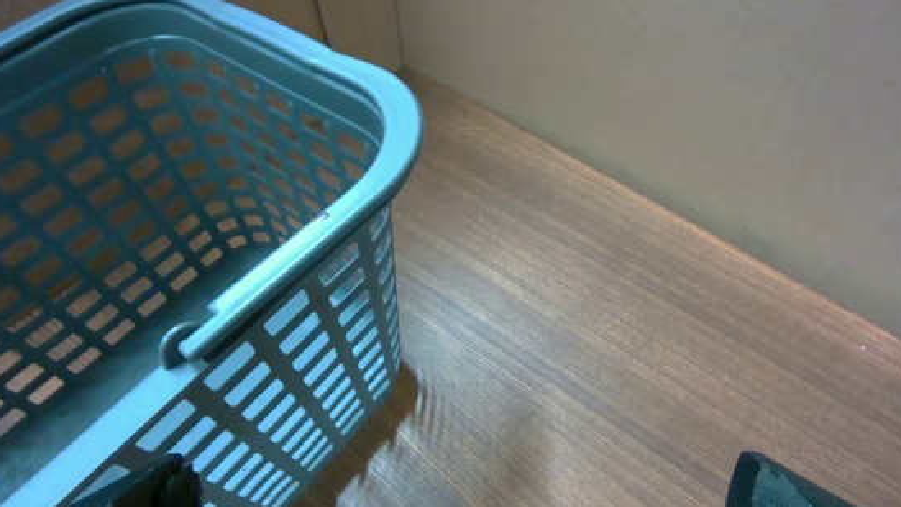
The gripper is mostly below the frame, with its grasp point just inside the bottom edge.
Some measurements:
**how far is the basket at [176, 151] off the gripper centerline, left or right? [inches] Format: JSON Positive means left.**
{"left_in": 9.4}

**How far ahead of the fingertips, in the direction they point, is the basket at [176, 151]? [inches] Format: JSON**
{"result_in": 14.8}

